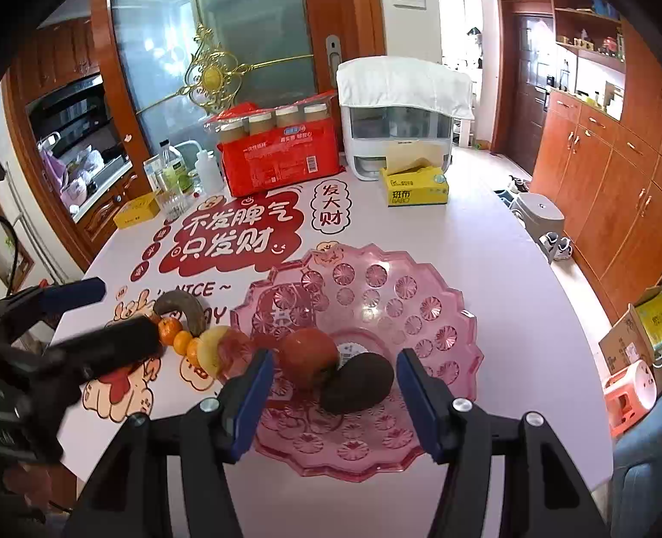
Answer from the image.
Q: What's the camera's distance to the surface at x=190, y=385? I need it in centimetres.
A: The camera is 30 centimetres from the surface at x=190, y=385.
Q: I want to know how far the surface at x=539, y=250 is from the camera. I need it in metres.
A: Maybe 0.40 metres.
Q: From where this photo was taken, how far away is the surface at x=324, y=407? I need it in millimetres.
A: About 243 millimetres from the camera.
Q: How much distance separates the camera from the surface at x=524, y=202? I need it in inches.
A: It's roughly 42 inches from the lens.
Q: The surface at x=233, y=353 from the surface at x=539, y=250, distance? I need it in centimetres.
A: It comes to 55 centimetres.
